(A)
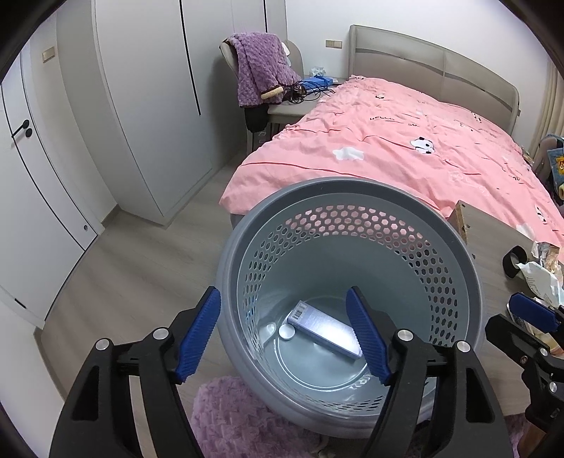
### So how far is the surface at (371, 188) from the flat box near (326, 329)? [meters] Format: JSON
{"estimate_m": 0.244}

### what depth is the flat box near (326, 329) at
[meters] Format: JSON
{"estimate_m": 0.350}

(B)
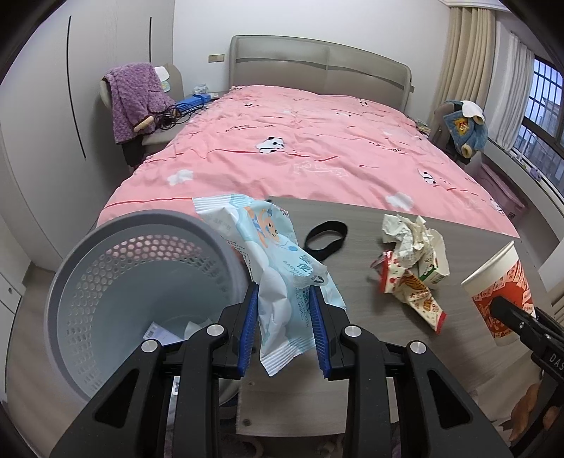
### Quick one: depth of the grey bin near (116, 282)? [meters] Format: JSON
{"estimate_m": 0.268}

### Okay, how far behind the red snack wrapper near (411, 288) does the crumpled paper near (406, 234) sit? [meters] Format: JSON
{"estimate_m": 0.035}

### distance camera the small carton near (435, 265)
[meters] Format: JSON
{"estimate_m": 0.224}

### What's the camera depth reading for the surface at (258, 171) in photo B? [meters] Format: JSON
{"estimate_m": 0.523}

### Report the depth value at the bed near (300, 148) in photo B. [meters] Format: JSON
{"estimate_m": 0.646}

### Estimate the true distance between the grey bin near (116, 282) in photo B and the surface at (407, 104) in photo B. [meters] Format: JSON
{"estimate_m": 2.824}

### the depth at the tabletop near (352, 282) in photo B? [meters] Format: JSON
{"estimate_m": 0.244}

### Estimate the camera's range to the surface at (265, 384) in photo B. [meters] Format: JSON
{"estimate_m": 0.162}

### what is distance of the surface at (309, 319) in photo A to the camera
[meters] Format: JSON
{"estimate_m": 0.365}

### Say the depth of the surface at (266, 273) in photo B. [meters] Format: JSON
{"estimate_m": 0.102}

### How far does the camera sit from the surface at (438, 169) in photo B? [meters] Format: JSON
{"estimate_m": 0.675}

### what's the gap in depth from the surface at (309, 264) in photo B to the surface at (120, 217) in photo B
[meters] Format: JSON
{"estimate_m": 0.120}

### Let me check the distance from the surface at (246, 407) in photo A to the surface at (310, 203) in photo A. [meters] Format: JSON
{"estimate_m": 0.316}

